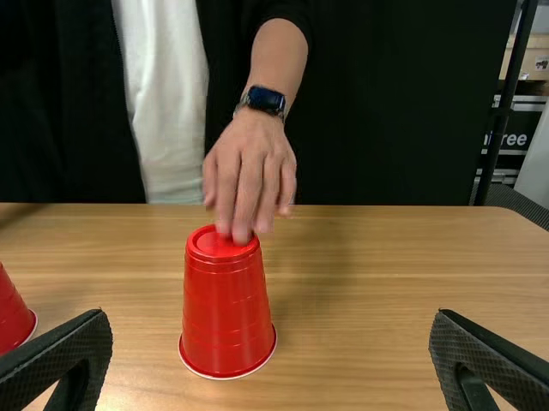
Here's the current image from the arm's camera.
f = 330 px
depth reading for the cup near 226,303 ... 27.0 centimetres
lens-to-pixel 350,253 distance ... 48.6 centimetres
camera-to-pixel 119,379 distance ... 28.8 centimetres
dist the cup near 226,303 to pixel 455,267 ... 34.2 centimetres
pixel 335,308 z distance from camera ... 37.4 centimetres
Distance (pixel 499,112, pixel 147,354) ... 94.4 centimetres
